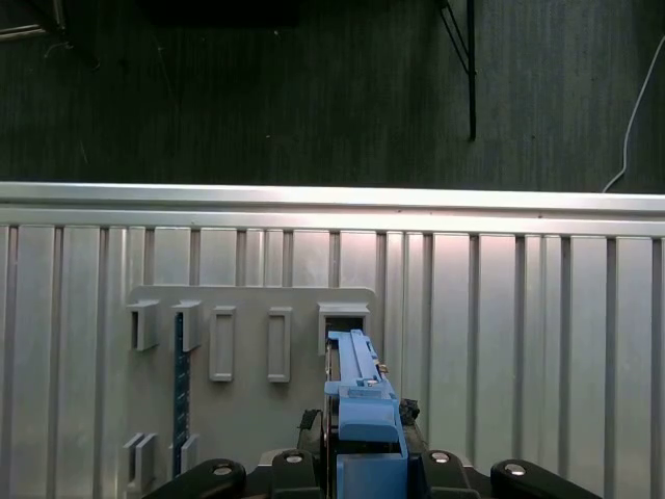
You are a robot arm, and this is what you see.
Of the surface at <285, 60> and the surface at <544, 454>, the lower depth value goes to the surface at <544, 454>.
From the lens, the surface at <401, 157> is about 118 cm away.
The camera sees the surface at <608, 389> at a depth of 35 cm.
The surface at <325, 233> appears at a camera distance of 35 cm.
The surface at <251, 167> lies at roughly 118 cm from the camera.
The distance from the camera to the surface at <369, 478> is 12 cm.
